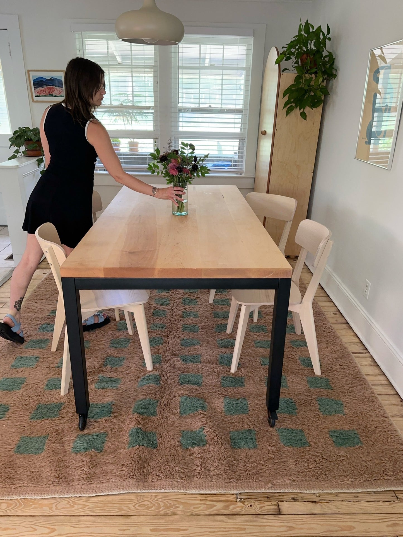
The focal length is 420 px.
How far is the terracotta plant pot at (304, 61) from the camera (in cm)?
336.7
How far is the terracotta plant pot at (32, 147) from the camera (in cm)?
392.8
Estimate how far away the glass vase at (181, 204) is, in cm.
238.7
